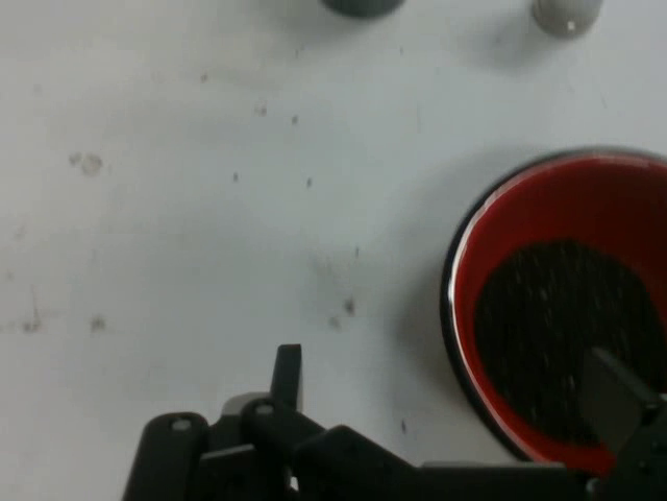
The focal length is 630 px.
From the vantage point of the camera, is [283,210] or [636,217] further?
[283,210]

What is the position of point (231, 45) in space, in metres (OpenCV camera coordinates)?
(-0.064, -0.128, 0.396)

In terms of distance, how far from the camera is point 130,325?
33.3 cm

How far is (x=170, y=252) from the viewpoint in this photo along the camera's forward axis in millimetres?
348

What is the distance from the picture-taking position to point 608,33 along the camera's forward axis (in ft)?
1.289

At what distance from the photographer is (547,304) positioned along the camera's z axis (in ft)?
1.035

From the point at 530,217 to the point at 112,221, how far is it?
226mm

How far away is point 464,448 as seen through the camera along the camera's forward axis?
12.17 inches

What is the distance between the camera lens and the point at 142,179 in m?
0.365

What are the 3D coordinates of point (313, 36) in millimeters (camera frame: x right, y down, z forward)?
(-13, -135, 397)

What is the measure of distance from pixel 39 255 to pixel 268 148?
0.458 ft

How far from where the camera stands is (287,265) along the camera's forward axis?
0.344m

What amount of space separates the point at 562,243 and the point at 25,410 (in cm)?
28.4

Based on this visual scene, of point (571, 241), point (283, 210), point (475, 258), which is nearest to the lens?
point (475, 258)

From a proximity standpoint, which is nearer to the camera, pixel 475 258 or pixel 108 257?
pixel 475 258

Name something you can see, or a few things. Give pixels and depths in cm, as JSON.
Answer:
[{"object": "bowl", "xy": [499, 240], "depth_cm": 31.1}]

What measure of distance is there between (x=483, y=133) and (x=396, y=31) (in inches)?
3.45

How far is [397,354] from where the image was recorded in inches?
12.80
